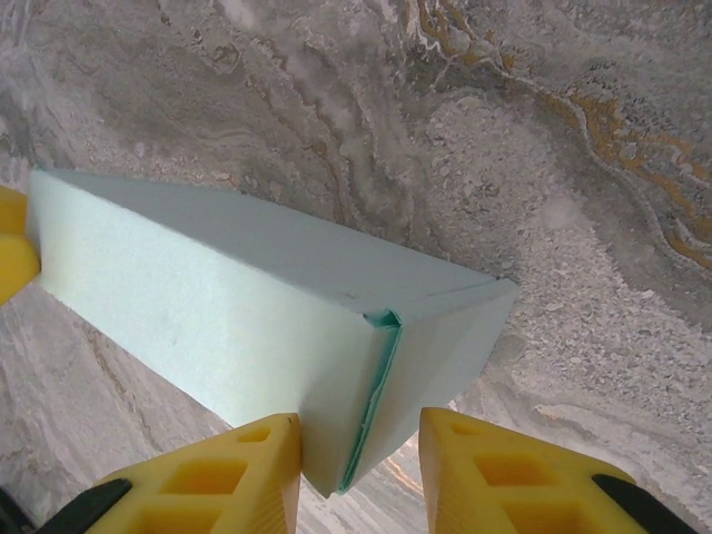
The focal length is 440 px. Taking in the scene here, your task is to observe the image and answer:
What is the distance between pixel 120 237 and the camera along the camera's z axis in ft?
0.405

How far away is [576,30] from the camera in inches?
5.95

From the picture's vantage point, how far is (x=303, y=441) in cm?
9.0

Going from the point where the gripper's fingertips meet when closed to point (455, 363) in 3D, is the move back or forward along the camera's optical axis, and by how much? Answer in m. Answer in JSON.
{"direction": "forward", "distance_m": 0.034}

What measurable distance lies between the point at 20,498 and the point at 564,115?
569mm

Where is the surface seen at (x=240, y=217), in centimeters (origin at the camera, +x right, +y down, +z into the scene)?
(-4.2, -1.8, 15.5)

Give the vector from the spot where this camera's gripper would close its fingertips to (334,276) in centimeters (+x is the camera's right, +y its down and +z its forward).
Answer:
(-0.7, -3.3, 1.1)

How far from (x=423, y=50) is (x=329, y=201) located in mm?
78

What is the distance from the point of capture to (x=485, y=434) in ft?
0.253

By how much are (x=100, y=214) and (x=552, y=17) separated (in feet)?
0.547

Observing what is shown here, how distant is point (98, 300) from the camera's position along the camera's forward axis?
0.133 metres

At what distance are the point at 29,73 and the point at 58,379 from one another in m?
0.263

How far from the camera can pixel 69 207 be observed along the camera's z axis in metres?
0.139

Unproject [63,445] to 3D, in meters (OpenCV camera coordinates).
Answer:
(-0.254, 0.154, 0.372)

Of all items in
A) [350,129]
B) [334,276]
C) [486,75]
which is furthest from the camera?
[350,129]

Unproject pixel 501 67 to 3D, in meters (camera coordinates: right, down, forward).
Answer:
(0.055, -0.077, 0.165)

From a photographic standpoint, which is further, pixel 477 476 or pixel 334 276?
pixel 334 276

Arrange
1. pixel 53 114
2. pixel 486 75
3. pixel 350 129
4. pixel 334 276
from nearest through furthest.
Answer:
1. pixel 334 276
2. pixel 486 75
3. pixel 350 129
4. pixel 53 114

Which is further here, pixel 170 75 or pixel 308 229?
pixel 170 75

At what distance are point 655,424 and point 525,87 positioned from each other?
0.127 metres

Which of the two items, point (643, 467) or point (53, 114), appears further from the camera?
point (53, 114)

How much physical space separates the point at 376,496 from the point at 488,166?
0.522 feet

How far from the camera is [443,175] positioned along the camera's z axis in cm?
18.0

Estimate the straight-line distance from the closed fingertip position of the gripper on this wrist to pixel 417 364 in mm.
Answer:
19

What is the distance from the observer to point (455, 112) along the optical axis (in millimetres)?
176

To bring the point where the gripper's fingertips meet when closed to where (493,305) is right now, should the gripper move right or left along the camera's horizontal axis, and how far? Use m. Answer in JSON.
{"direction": "right", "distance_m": 0.042}

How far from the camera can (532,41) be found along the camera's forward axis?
0.522ft
